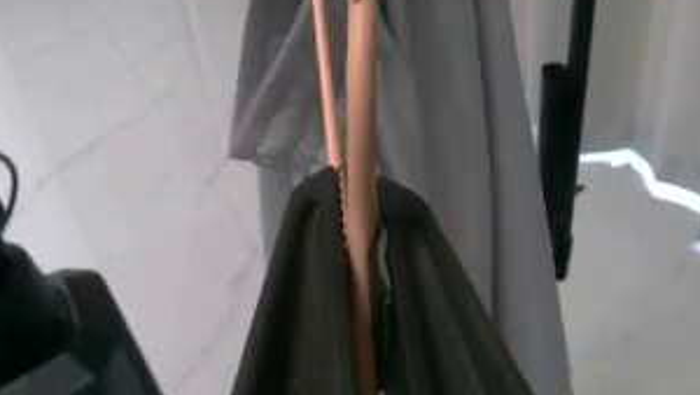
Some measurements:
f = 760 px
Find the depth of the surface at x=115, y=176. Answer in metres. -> 2.031 m
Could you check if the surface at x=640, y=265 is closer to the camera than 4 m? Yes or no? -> Yes
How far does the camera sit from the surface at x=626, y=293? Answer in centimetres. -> 152.3 cm
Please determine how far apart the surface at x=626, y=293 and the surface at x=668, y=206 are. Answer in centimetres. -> 28.2 cm
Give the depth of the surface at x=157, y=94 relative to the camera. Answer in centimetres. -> 234.2 cm
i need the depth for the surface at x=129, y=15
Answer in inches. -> 111.5 in
